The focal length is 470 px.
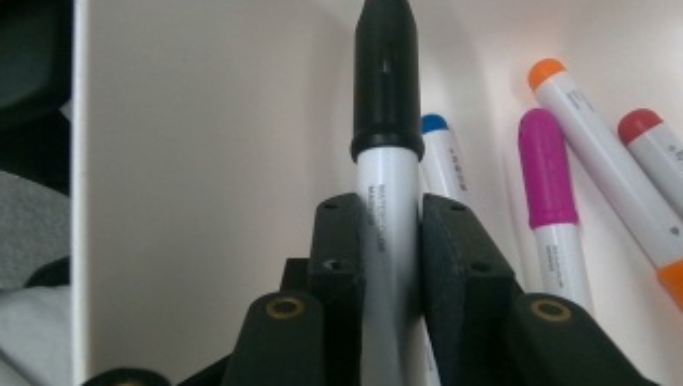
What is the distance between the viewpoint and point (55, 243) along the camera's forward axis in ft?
3.49

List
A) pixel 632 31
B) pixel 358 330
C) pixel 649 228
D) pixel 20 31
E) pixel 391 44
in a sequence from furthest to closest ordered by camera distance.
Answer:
1. pixel 20 31
2. pixel 632 31
3. pixel 649 228
4. pixel 391 44
5. pixel 358 330

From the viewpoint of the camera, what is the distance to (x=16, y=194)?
1.13 metres

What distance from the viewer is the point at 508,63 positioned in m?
0.20

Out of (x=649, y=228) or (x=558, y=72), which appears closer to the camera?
(x=649, y=228)

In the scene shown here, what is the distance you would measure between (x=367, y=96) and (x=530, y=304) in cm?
6.3

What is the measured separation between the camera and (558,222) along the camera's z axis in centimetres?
16.9

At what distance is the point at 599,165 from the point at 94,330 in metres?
0.17

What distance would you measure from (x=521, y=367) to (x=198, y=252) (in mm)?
61

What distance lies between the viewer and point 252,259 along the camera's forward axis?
88 millimetres

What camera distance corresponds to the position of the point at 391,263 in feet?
0.30

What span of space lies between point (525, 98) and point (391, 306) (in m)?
0.14

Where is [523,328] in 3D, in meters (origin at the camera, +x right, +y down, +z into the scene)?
(0.025, 0.019, 0.064)

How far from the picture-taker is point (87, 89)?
7.4 cm

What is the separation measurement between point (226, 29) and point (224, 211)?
0.159ft

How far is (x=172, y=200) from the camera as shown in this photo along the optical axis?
88 mm

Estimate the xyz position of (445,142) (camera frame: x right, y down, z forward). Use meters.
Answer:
(0.042, -0.021, 0.191)

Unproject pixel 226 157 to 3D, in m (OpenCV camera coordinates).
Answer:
(-0.027, -0.008, 0.110)

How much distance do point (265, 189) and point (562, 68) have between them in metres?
0.13

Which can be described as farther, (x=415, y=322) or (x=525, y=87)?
(x=525, y=87)

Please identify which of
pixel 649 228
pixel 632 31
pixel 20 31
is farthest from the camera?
pixel 20 31

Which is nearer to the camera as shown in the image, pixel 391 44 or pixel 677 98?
pixel 391 44

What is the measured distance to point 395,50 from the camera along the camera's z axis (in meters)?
0.12
